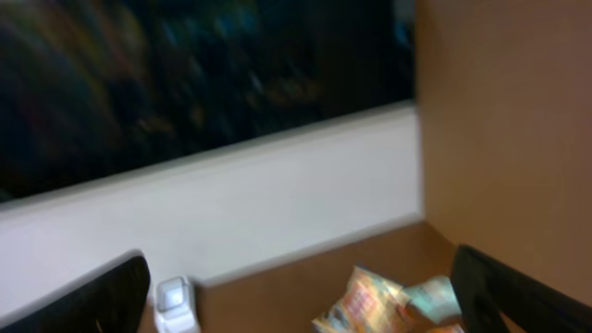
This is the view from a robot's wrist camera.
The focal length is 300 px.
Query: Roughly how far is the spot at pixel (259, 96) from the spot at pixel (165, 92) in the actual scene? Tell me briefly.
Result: They're about 23.5 centimetres apart.
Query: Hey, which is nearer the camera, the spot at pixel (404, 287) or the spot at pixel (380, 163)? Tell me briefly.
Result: That's the spot at pixel (404, 287).
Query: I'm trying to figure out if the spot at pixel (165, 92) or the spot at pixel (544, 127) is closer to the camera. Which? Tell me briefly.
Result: The spot at pixel (544, 127) is closest.
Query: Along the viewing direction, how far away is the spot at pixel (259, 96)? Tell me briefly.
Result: 79.8 centimetres, roughly.
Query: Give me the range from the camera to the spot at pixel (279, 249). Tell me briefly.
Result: The depth is 93.6 centimetres.
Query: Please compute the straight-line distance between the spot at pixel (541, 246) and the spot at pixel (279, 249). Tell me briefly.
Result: Around 65.0 centimetres, point to point.
